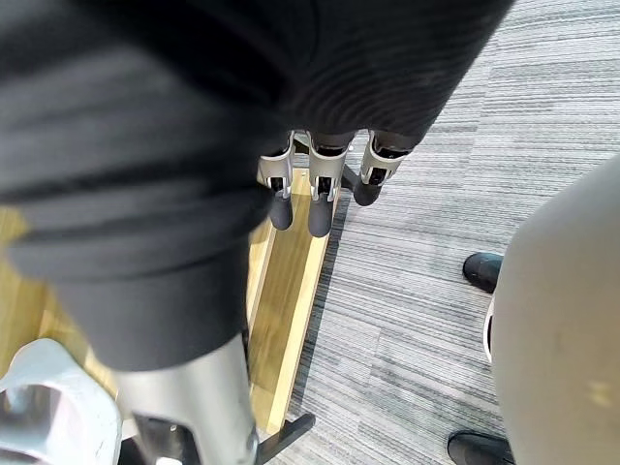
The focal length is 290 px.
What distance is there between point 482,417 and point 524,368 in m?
0.460

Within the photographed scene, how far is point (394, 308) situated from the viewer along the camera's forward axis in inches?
23.18

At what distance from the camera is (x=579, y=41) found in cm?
48.0

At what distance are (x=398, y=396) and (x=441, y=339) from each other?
140mm

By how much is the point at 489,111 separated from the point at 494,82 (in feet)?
0.187

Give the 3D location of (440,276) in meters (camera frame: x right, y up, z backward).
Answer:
(0.262, -0.060, -0.552)

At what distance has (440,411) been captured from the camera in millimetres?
523

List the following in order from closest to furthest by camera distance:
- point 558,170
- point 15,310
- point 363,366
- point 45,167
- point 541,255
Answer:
1. point 45,167
2. point 541,255
3. point 15,310
4. point 558,170
5. point 363,366

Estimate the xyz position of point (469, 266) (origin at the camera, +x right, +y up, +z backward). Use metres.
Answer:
(0.298, -0.039, -0.518)

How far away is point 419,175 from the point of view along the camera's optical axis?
23.46 inches

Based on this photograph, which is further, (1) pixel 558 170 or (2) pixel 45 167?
(1) pixel 558 170

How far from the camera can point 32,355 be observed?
13.96 inches

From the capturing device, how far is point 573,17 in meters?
0.488

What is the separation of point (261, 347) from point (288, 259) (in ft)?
0.652

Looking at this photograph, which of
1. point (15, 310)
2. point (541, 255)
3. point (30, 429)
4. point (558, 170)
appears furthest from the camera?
point (558, 170)

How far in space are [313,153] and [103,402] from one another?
33.3 centimetres

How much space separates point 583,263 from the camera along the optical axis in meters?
0.123

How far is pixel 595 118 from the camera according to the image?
45.9 cm

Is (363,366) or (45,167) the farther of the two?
(363,366)

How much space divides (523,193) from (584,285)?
473 millimetres

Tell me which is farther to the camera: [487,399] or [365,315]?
[365,315]

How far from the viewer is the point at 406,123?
86 millimetres

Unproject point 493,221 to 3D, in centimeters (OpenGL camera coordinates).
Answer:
(34.1, 4.2, -51.7)
